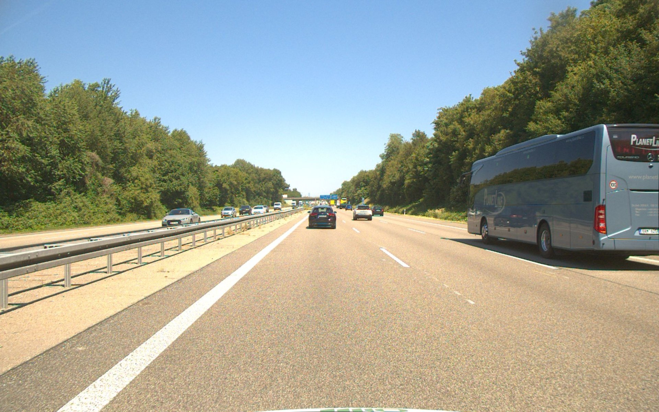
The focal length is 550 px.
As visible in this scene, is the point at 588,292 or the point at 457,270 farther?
the point at 457,270

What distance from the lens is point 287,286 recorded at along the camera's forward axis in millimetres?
9957

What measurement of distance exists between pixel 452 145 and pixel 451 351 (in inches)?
2924

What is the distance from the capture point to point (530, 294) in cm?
937

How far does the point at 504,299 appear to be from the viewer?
28.9 ft

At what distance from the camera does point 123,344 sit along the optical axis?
5890 mm

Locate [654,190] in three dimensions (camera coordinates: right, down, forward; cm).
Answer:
(706, -26, 1224)

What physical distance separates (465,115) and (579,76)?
35960 mm

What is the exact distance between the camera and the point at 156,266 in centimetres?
1281

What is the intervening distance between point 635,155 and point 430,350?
8953 millimetres

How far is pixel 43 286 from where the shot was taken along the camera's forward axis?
9.93 m

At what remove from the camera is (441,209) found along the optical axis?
7197 cm

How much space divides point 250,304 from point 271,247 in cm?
1098

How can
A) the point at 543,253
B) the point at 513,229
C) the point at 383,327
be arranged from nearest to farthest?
1. the point at 383,327
2. the point at 543,253
3. the point at 513,229

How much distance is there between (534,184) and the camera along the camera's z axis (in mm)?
17590

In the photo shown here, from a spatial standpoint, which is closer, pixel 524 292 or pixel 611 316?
pixel 611 316

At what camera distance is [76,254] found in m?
9.39

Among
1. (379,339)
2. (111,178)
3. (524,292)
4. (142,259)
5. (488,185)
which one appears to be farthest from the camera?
(111,178)

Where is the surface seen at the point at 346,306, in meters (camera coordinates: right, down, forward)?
(0.17, 1.45, 8.11)

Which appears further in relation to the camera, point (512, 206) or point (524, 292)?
point (512, 206)

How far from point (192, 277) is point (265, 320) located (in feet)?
14.6

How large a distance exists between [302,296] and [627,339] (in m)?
4.66

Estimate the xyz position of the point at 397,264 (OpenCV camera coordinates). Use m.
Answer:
(1.58, 1.49, 13.96)
